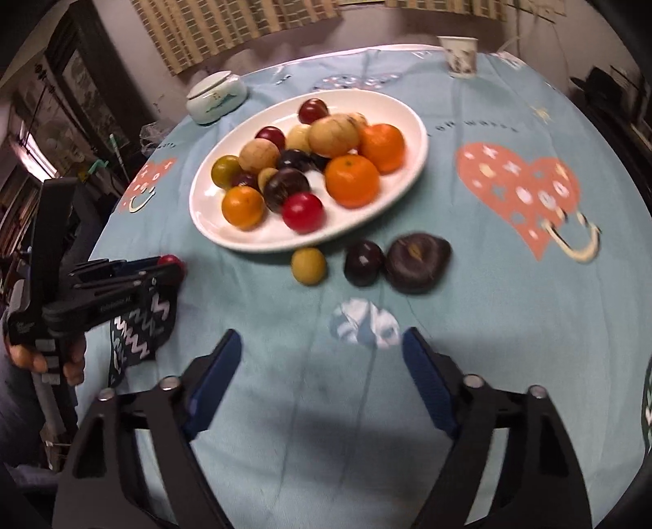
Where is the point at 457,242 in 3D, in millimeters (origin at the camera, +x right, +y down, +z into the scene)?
(102, -18, 171)

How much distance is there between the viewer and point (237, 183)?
0.751 ft

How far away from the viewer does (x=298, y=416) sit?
14.0 centimetres

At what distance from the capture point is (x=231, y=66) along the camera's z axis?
878mm

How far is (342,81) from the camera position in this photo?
1.204 feet

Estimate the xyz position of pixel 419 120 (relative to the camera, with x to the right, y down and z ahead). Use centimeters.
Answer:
(9.3, -14.2, 20.1)

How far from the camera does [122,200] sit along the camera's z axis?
371 millimetres

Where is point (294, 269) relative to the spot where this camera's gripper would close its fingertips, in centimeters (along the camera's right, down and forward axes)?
(-2.1, -3.4, 4.6)

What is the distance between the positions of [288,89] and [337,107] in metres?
0.200

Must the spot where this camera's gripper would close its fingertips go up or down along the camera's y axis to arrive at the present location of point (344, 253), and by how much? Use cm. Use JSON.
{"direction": "up", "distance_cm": 4.6}

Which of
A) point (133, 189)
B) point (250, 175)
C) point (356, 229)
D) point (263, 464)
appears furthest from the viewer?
point (133, 189)

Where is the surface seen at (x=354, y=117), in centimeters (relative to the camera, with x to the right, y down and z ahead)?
(3.2, -15.2, 22.4)

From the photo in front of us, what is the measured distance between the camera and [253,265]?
8.21 inches

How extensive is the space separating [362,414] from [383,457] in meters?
0.033

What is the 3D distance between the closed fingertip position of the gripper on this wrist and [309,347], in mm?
40

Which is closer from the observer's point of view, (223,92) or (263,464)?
(263,464)

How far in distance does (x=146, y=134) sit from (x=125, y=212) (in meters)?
0.847

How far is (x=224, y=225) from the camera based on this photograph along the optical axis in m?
0.230

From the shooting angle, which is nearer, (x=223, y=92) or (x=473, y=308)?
(x=473, y=308)

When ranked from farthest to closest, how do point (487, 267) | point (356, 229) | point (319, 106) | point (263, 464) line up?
1. point (319, 106)
2. point (356, 229)
3. point (487, 267)
4. point (263, 464)

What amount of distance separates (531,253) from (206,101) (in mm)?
551

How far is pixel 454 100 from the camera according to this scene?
26.4cm

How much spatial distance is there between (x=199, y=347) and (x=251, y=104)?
0.446 metres

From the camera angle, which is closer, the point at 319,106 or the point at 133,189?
the point at 319,106

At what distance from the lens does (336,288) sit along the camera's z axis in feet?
0.593

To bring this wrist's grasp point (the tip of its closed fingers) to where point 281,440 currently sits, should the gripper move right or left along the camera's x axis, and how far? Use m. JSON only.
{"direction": "left", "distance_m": 0.028}

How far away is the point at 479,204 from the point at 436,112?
166 millimetres
